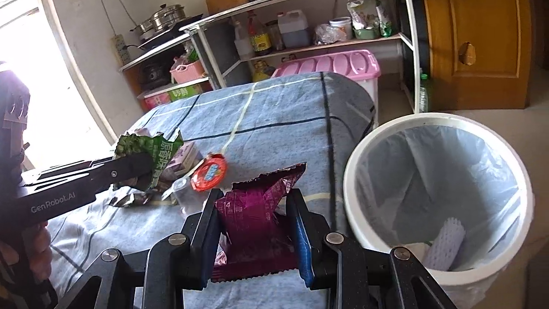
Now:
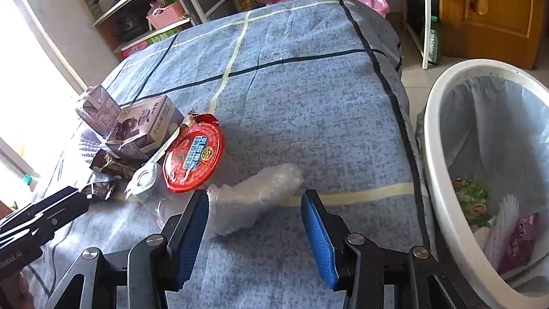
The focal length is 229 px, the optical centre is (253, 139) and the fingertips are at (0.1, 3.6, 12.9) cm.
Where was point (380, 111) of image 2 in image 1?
[319, 155]
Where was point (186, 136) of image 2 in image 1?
[206, 164]
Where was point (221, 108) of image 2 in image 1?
[228, 153]
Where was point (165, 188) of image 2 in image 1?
[191, 191]
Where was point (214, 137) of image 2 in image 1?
[222, 165]
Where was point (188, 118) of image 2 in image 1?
[207, 156]
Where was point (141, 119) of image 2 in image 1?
[177, 154]
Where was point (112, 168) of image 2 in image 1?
[153, 184]
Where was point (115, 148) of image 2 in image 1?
[157, 171]
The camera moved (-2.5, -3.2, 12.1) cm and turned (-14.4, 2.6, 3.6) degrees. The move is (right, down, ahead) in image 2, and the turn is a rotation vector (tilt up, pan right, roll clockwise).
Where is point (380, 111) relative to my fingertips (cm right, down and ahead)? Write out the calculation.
In image 1: (319, 155)
Lens distortion: too large to triangulate
Depth ≈ 14.6 cm
Right of the camera ≈ 9.2 cm
Down from the camera ≈ -2.0 cm
Offset = (right, down, depth) − fingertips = (9.2, -2.0, 14.6) − (0.1, 3.6, 12.9) = (9.1, -5.6, 1.7) cm
Between the fingers? no
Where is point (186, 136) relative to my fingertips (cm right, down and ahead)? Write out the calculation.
In image 1: (206, 164)
Lens distortion: small
Corrected for the turn = (206, 164) rotated by (14.4, -2.6, -3.6) degrees = (195, 109)
Disparity in y = 109 − 136 = -27 px
Pixels from centre = 109 − 139 = -30 px
Depth = (focal length × move down − pixels from centre × move ahead) / disparity = (229 × (-3.2) − (-30) × 12.1) / (-27) = (-732.8 − (-363)) / (-27) = -369.8 / (-27) = 13.7 cm
Right of the camera = (x − centre x) × depth / focal length = (186 − 253) × 13.7 / 229 = -4.0 cm
Down from the camera = (y − centre y) × depth / focal length = (136 − 139) × 13.7 / 229 = -0.2 cm
Offset = (right, down, depth) − fingertips = (-4.0, -0.2, 13.7) − (0.1, 3.6, 12.9) = (-4.1, -3.8, 0.8) cm
Between the fingers? no
